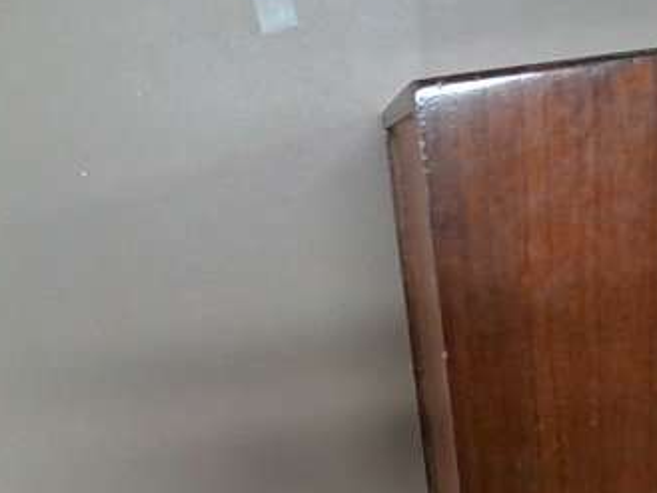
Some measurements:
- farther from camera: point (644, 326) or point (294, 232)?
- Point (294, 232).
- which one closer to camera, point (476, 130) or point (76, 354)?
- Point (476, 130).
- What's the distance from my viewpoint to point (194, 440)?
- 540 millimetres.
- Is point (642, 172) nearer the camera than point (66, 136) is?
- Yes.
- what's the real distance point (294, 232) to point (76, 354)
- 174 millimetres.
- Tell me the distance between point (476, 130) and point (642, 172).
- 70 millimetres.
